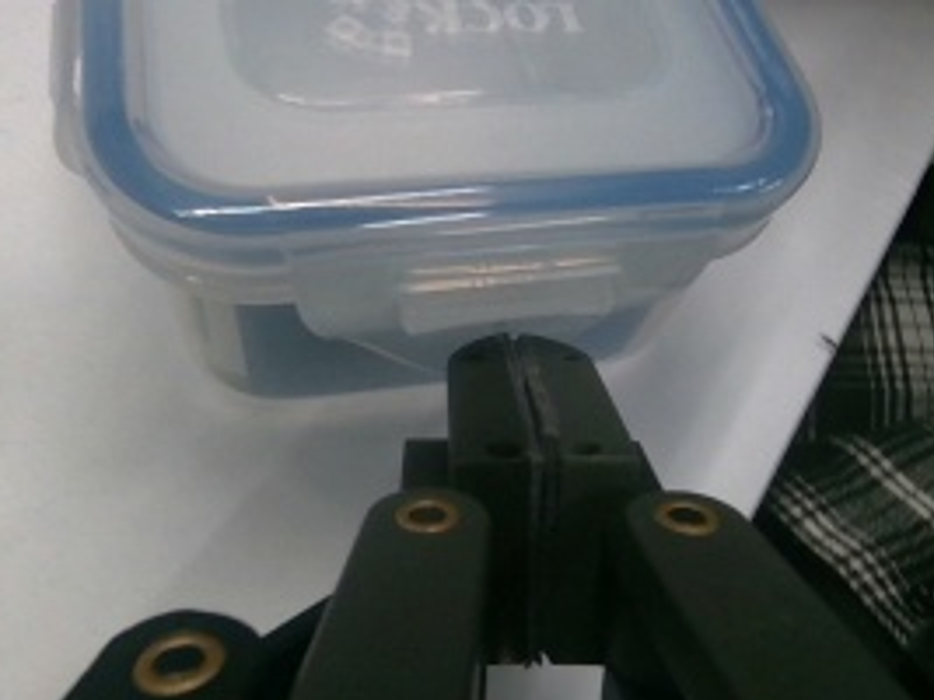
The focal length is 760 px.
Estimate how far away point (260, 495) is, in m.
0.118
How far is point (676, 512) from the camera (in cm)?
7.5
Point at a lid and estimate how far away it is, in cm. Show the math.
Pixel: (295, 117)
Endpoints: (85, 119), (813, 119)
Apparent size = 813 − 85 = 728 px
True size ≈ 9.0 cm
Distance from the camera = focal length × true size / apparent size = 760 × 9.0 / 728 = 9.4 cm
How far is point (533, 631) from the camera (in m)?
0.083
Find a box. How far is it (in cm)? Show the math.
Pixel: (407, 176)
Endpoints: (103, 197), (785, 197)
Apparent size = 785 − 103 = 682 px
True size ≈ 8.1 cm
Distance from the camera = focal length × true size / apparent size = 760 × 8.1 / 682 = 9.0 cm
